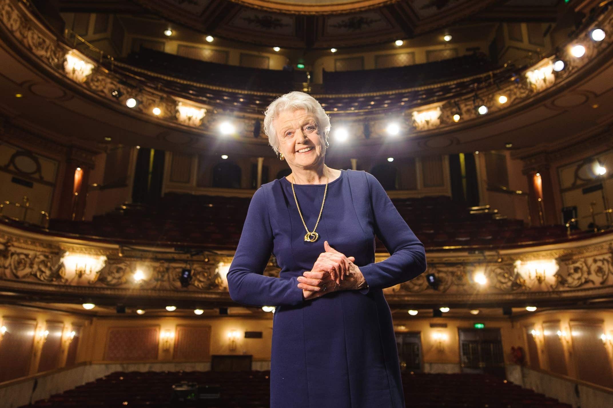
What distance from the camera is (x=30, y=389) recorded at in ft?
30.2

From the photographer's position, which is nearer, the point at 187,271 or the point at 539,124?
the point at 187,271

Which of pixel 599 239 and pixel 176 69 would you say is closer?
pixel 599 239

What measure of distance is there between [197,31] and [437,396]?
12.0m

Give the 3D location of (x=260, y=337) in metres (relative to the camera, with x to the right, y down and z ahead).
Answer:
(-1.44, 4.17, 13.34)

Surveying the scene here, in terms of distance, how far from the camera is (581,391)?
9.07 m

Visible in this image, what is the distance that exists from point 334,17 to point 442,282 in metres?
8.74

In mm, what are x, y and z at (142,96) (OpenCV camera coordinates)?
(-3991, -2612, 10359)

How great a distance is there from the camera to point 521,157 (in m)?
13.1

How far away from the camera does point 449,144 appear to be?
39.0 feet

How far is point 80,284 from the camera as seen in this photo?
7.71 m

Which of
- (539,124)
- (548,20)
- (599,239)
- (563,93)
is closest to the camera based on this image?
(599,239)

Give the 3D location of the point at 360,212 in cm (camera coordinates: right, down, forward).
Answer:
(14, 2, 113)

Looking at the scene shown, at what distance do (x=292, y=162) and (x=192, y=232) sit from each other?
9.31 metres

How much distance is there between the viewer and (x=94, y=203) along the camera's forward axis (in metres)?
14.4

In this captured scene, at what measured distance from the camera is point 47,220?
9.86m

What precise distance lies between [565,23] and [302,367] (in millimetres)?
15359

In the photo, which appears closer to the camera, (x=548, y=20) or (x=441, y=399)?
(x=441, y=399)

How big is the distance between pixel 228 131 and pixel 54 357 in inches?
275

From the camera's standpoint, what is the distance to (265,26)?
13805 mm

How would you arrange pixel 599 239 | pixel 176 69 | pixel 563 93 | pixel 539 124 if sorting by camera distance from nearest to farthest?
pixel 599 239, pixel 563 93, pixel 539 124, pixel 176 69

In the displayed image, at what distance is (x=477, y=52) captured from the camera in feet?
54.9

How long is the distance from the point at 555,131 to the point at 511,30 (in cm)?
606
